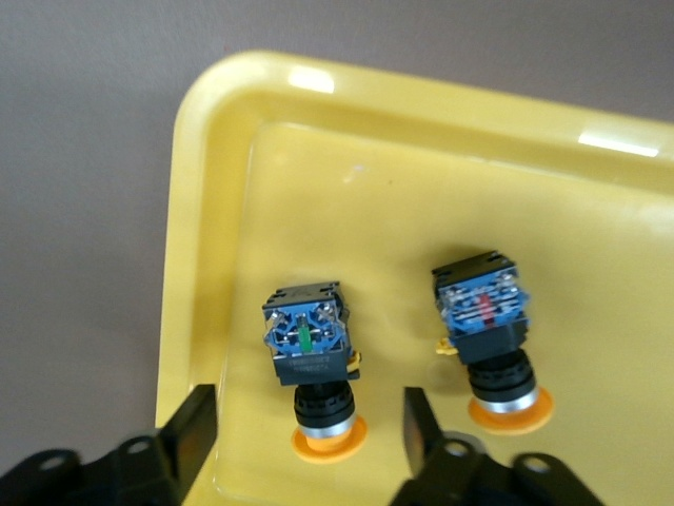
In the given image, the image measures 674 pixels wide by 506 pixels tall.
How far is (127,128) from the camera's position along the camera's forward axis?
19.0 centimetres

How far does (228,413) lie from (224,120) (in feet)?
0.51

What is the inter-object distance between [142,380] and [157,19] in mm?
182

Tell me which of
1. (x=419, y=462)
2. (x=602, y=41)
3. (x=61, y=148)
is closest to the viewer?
(x=419, y=462)

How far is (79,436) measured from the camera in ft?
0.78

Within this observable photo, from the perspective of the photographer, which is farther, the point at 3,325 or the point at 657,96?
the point at 3,325

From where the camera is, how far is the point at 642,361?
7.91 inches

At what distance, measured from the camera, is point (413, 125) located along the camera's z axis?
162 millimetres

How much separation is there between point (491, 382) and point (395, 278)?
6.3cm

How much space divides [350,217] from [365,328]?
0.06 m

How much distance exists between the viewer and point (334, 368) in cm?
18.1

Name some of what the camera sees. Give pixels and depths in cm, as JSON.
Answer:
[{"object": "yellow tray", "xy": [200, 210], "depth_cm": 17.0}]

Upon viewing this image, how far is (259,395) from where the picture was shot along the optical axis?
0.22m

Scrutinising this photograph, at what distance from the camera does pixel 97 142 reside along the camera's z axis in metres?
0.19

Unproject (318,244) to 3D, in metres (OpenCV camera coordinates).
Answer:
(-0.010, -0.005, 0.197)

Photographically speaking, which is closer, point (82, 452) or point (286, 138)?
point (286, 138)

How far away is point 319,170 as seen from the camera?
188 millimetres

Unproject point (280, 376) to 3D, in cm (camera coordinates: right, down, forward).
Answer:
(-2.7, 5.5, 18.4)
